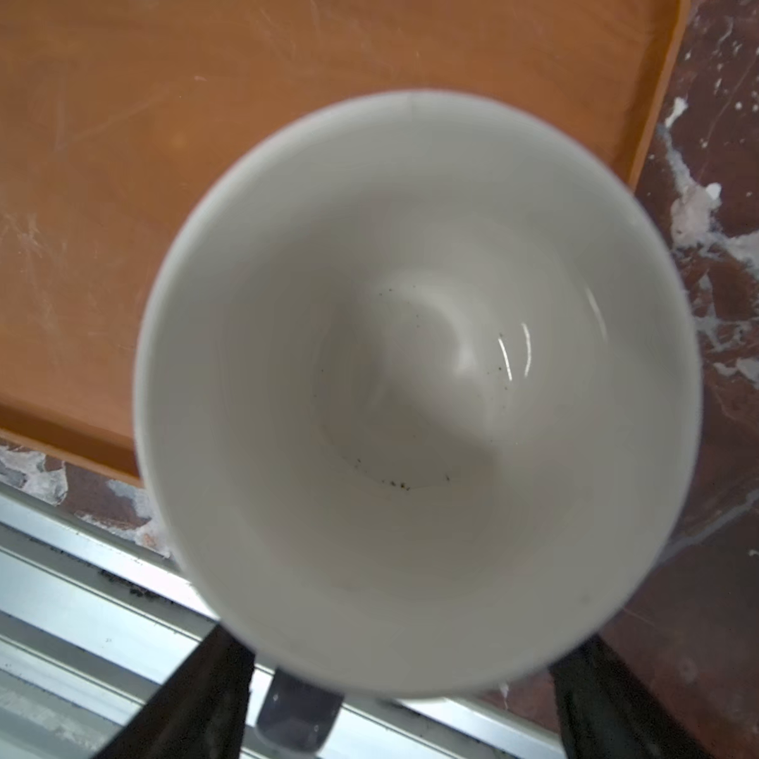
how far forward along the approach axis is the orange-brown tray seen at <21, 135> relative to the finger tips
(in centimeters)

11.7 centimeters

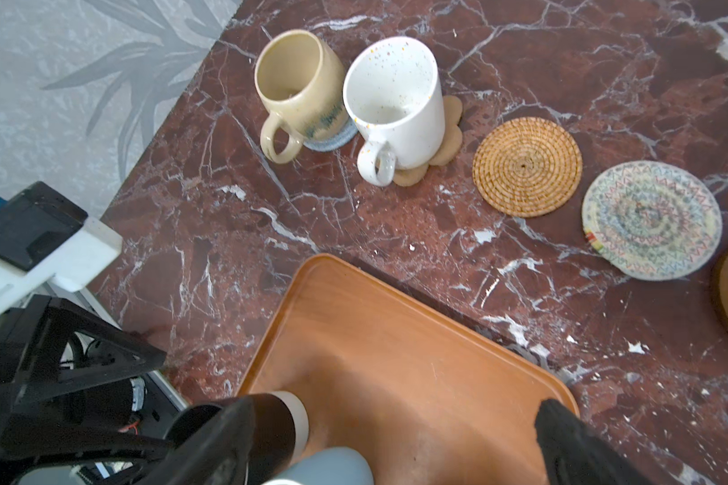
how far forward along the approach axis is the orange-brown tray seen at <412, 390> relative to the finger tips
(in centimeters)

14.2 centimeters

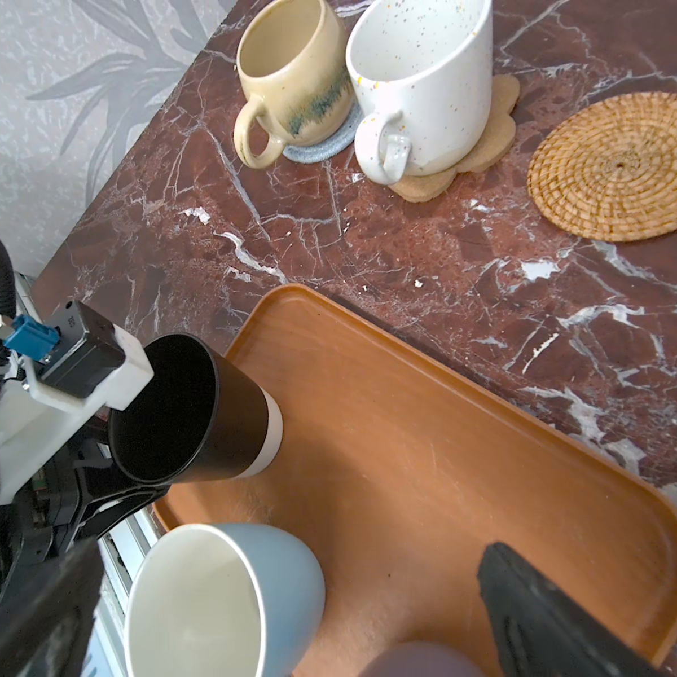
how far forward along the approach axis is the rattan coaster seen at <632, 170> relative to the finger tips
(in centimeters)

20.6 centimeters

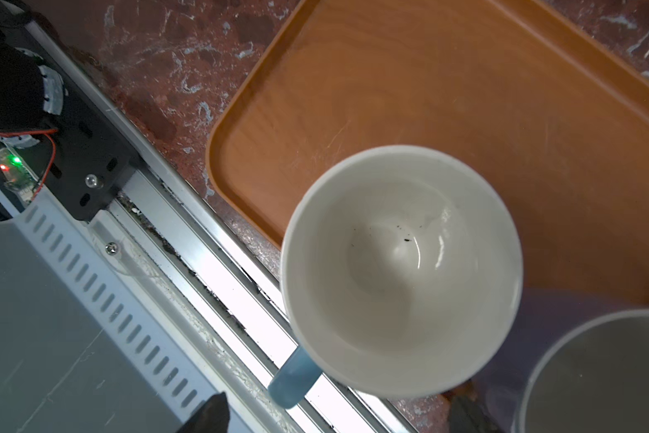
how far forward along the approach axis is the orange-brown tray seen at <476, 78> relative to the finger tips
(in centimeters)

15.7 centimeters

